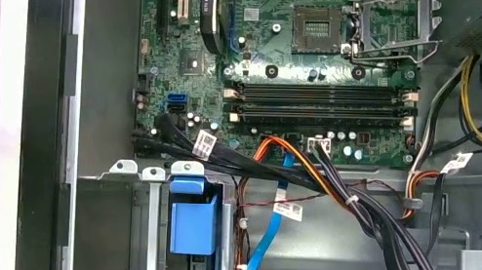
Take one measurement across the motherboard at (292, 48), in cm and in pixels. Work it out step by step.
Real size ≈ 24.1 cm
Edges: (140, 44), (422, 53)
Apparent size = √((422 - 140)² + (53 - 44)²) = 282 px
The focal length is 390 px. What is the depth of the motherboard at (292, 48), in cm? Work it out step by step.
Depth = focal length × real size / apparent size = 390 × 24.1 / 282 = 33.3 cm
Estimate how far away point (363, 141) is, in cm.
32.7
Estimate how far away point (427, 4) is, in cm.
30.7
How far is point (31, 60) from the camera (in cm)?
19.1
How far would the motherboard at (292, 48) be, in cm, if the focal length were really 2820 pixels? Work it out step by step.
Depth = focal length × real size / apparent size = 2820 × 24.1 / 282 = 241.0 cm
